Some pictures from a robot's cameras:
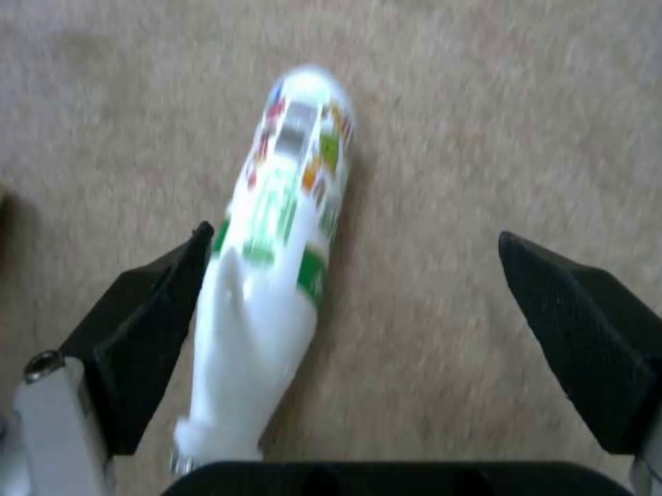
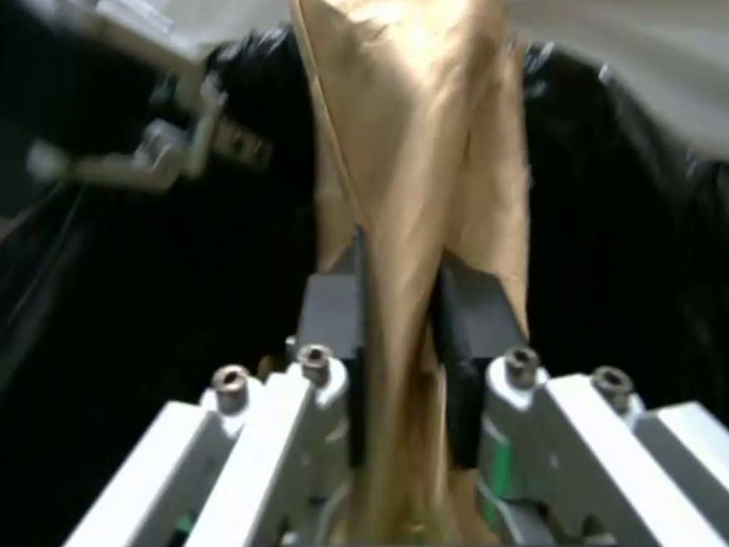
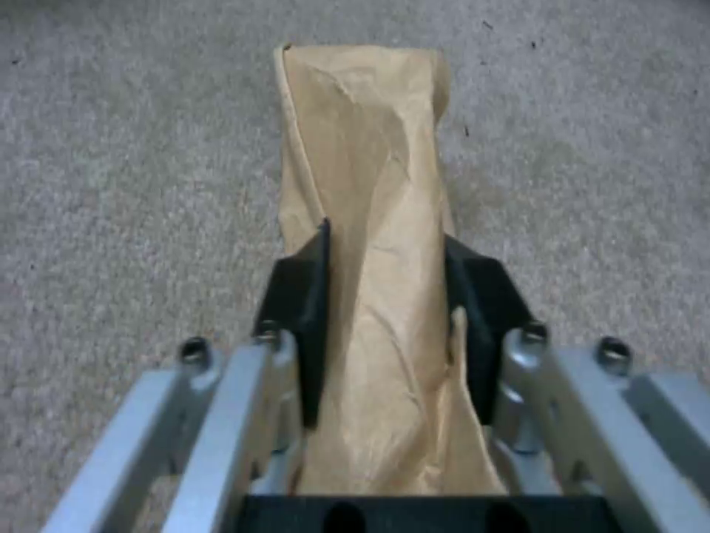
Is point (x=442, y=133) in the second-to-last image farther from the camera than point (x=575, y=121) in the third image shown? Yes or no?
no

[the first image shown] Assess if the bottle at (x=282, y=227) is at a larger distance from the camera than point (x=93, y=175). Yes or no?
no

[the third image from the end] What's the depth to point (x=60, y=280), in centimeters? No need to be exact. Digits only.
18

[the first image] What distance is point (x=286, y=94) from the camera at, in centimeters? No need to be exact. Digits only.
16

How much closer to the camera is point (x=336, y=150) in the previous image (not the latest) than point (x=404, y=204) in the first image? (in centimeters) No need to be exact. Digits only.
7

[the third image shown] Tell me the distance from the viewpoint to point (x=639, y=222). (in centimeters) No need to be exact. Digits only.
20

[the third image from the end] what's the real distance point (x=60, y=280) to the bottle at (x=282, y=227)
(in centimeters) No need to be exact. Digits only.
14

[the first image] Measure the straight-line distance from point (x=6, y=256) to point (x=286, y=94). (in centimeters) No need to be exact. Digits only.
18

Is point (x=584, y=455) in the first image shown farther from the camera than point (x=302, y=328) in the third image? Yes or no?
yes

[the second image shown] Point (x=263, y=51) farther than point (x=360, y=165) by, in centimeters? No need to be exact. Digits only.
5

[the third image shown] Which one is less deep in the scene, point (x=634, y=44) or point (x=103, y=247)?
point (x=103, y=247)

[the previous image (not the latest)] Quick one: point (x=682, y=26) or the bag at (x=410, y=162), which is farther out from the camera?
point (x=682, y=26)

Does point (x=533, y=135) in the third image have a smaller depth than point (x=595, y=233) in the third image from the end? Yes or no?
no

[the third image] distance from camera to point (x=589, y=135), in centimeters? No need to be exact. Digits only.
23

